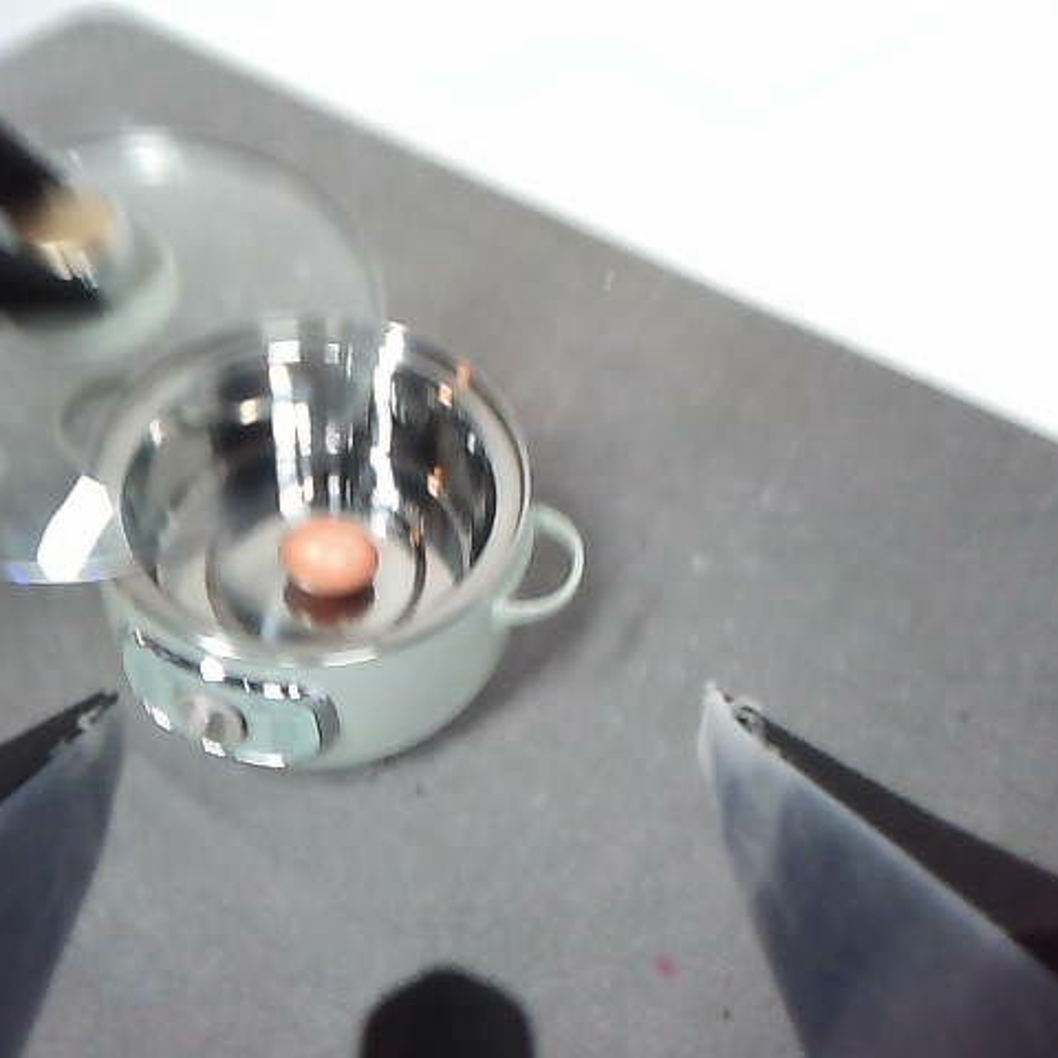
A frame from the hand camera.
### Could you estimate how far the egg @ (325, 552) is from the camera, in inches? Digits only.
22.0

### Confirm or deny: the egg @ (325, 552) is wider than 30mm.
yes

